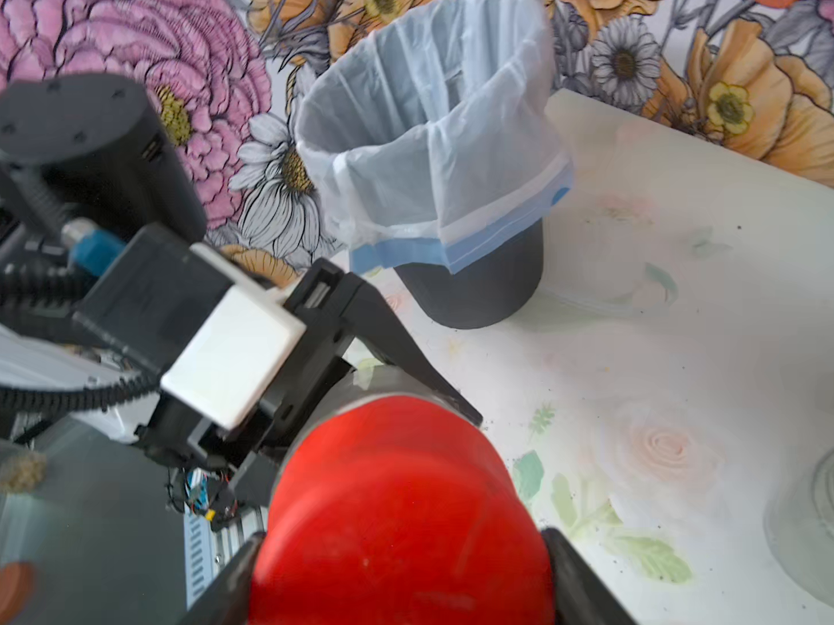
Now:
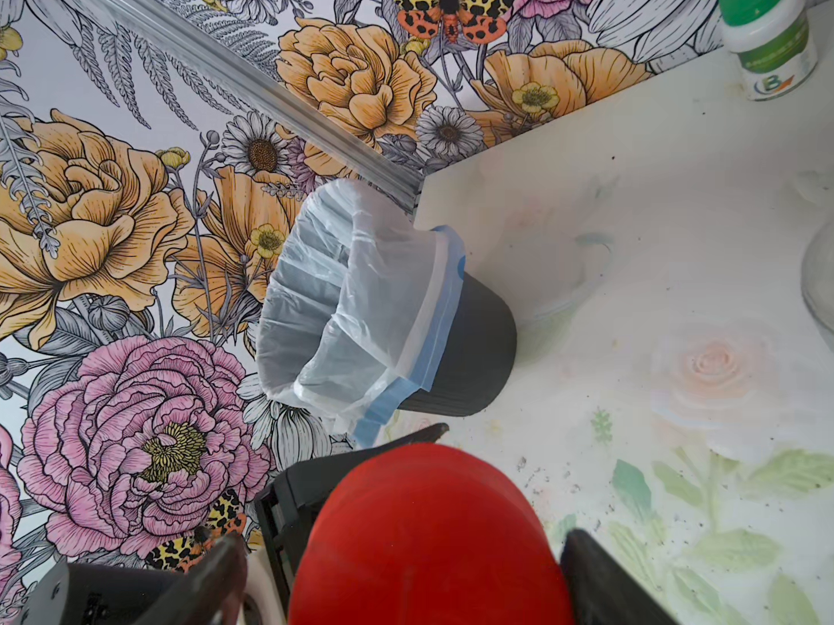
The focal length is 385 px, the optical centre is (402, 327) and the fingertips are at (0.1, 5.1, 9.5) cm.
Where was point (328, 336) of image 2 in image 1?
[410, 139]
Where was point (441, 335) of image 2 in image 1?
[497, 238]
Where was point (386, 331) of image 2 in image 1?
[464, 187]
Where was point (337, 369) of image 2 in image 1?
[391, 179]
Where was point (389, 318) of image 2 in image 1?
[476, 177]
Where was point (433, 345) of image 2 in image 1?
[485, 240]
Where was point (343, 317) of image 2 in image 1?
[439, 135]
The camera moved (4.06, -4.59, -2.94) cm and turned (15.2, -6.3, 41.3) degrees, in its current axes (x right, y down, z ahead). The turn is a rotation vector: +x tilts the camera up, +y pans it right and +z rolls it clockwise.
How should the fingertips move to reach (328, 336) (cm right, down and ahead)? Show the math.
Match in image 1: (410, 139)
Lens distortion: small, but non-square pixels can throw off triangulation
Depth ≈ 33.3 cm
Right of the camera = (x - centre x) * depth / focal length = (328 - 402) * 33.3 / 385 = -6.4 cm
Down from the camera = (y - centre y) * depth / focal length = (336 - 327) * 33.3 / 385 = 0.8 cm
Offset = (right, down, depth) - fingertips = (-6.4, 0.8, 33.3) - (0.1, 5.1, 9.5) = (-6.5, -4.3, 23.8) cm
Between the fingers? no
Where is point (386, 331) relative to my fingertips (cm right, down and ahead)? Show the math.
Match in image 1: (464, 187)
Lens distortion: small, but non-square pixels can throw off triangulation
Depth ≈ 33.2 cm
Right of the camera = (x - centre x) * depth / focal length = (386 - 402) * 33.2 / 385 = -1.4 cm
Down from the camera = (y - centre y) * depth / focal length = (331 - 327) * 33.2 / 385 = 0.3 cm
Offset = (right, down, depth) - fingertips = (-1.4, 0.3, 33.2) - (0.1, 5.1, 9.5) = (-1.5, -4.8, 23.7) cm
Between the fingers? no
